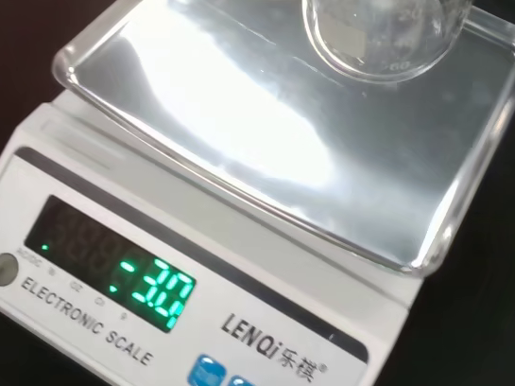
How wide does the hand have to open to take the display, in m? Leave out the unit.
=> 0.025
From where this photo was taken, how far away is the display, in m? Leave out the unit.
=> 0.252
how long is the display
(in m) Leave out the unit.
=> 0.078
